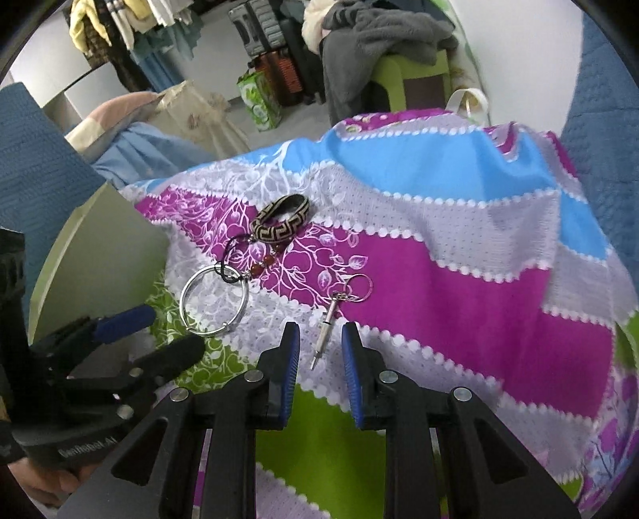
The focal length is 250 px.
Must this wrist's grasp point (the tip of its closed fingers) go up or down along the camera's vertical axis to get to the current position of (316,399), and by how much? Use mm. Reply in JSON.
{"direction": "down", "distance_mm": 40}

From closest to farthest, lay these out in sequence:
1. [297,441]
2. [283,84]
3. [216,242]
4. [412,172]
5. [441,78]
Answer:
[297,441] → [412,172] → [216,242] → [441,78] → [283,84]

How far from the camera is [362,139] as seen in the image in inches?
8.39

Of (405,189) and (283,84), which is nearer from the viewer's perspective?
(405,189)

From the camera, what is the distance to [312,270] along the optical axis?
0.564 feet

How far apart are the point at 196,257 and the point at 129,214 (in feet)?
0.27

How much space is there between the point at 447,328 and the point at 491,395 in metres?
0.05

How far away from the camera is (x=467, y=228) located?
0.487 ft

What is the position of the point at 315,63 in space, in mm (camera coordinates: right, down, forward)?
(-8, -1104, 995)

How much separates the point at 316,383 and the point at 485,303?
0.11m

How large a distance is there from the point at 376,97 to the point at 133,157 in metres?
0.61

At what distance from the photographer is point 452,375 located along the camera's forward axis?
10.7cm

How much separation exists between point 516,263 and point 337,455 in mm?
152

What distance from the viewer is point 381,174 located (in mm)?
192

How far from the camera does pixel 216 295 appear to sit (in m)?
0.18

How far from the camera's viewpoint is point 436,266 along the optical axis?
5.60 inches

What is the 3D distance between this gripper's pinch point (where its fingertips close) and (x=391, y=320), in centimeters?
4.2

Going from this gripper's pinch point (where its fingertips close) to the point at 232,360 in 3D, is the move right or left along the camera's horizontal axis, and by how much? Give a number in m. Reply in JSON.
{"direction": "left", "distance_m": 0.059}

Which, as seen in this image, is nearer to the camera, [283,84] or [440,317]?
[440,317]

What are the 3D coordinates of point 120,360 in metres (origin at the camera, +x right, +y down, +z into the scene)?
(-0.191, 0.092, 0.168)

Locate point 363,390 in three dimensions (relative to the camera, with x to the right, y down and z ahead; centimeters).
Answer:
(1.6, 4.1, 7.4)

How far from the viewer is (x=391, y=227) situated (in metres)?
0.16

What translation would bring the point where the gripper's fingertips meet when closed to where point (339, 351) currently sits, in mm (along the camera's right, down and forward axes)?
(12, 14, 11)

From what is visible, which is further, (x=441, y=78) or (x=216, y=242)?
(x=441, y=78)

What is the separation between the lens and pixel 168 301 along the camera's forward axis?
0.617 ft

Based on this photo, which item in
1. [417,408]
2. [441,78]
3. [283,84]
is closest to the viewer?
[417,408]

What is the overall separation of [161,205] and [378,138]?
10.29 inches
